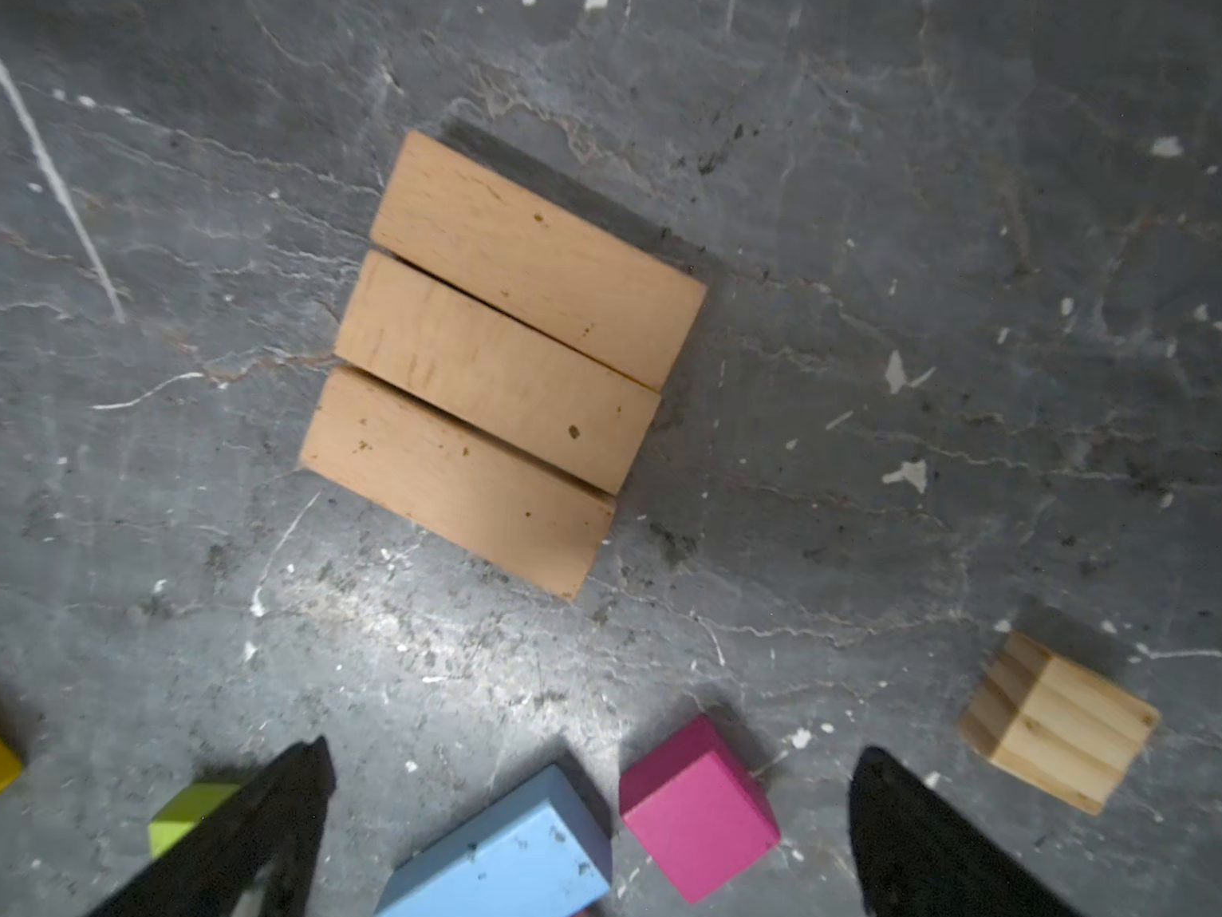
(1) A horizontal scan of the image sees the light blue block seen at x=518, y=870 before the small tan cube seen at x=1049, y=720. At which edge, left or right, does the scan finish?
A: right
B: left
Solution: A
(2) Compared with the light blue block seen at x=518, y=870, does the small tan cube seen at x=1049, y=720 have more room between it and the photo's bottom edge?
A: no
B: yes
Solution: B
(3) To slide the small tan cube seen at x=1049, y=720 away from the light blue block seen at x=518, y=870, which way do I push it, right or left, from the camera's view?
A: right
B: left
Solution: A
